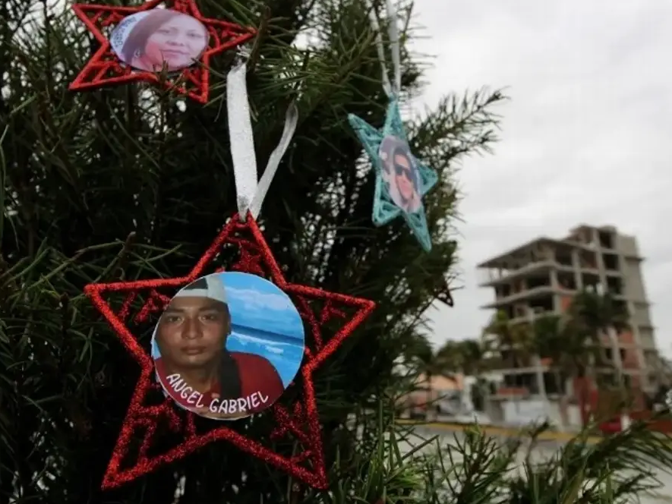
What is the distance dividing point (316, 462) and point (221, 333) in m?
0.08

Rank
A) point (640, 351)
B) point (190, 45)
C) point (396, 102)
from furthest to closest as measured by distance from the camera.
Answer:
point (640, 351), point (396, 102), point (190, 45)

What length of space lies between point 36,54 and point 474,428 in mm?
397

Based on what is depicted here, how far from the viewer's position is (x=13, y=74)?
1.46 feet

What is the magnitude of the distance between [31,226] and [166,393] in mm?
163

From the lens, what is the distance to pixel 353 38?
0.46 meters

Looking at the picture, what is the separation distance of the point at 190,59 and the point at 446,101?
0.24 meters

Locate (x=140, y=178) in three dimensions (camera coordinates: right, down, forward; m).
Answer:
(-0.13, -0.05, 0.42)

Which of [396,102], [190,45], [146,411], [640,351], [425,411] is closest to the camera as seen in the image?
[146,411]

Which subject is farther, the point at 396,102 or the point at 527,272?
the point at 527,272

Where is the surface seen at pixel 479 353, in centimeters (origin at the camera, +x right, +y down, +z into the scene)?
(422, 298, 1945)

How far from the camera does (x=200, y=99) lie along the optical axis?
0.39 meters

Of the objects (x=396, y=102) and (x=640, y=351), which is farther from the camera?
(x=640, y=351)

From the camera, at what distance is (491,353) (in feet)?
65.2

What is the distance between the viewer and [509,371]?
2324cm

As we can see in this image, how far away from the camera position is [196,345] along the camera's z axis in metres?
0.34

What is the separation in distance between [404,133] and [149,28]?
202 millimetres

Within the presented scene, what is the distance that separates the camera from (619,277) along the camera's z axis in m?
23.6

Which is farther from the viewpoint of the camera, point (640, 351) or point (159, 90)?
point (640, 351)

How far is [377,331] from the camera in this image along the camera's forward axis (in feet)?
1.60

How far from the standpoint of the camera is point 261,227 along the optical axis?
0.46 meters

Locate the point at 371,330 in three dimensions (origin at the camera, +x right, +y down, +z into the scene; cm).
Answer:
(3, 6, 48)

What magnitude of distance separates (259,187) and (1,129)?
0.19m
